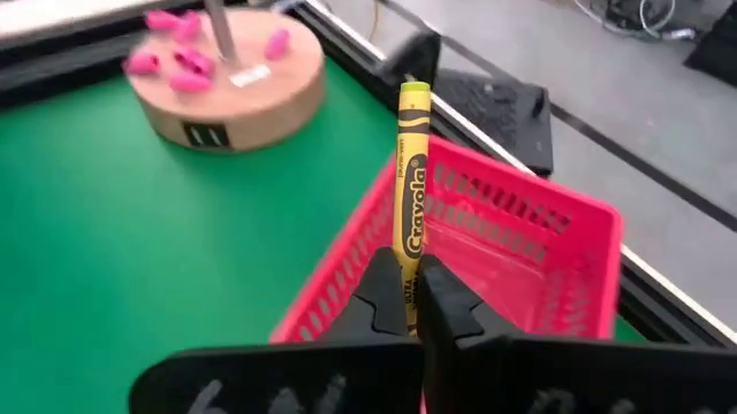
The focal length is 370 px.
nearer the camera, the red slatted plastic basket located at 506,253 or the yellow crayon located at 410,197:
the yellow crayon
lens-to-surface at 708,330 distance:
18.8 centimeters
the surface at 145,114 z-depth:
26.5 centimeters
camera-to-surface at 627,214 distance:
127.2 centimeters
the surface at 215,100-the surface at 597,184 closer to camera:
the surface at 215,100
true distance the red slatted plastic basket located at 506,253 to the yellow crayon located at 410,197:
14.1 centimeters
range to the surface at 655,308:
19.6 centimeters
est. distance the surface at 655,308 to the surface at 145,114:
34.1 centimeters
